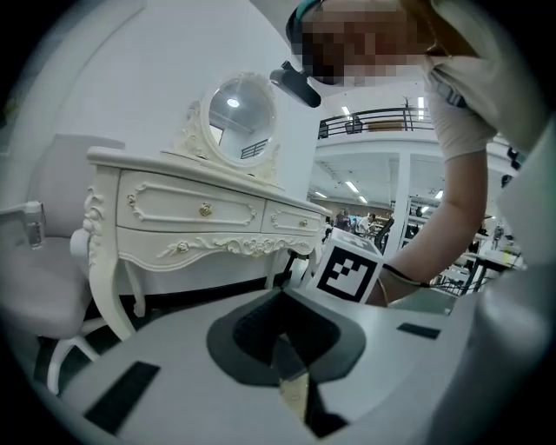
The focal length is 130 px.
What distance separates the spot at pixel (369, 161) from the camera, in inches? approximately 105 inches
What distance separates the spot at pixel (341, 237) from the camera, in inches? approximately 6 inches
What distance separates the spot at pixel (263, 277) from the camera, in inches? approximately 43 inches
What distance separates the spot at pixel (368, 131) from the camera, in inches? approximately 94 inches
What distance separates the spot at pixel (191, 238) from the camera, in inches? approximately 11 inches
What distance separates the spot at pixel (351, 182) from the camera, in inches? approximately 174 inches
